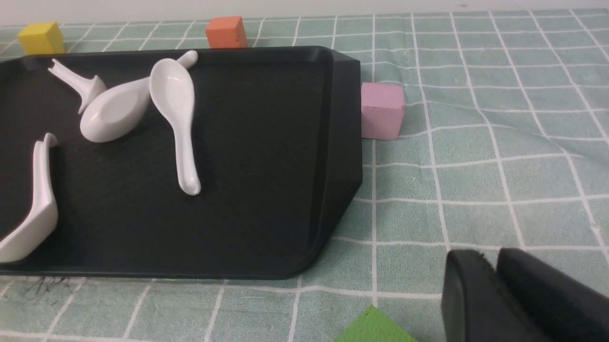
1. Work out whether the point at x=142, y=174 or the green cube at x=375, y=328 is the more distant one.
I think the point at x=142, y=174.
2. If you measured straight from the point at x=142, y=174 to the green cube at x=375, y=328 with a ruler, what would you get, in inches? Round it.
My estimate is 9 in.
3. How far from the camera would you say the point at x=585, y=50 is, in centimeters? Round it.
It's 46 cm away.
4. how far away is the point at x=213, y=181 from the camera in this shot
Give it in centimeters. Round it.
Roughly 34 cm from the viewpoint.
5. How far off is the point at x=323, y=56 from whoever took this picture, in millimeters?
It's 461 mm away.
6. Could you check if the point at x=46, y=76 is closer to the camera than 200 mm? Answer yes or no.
No.
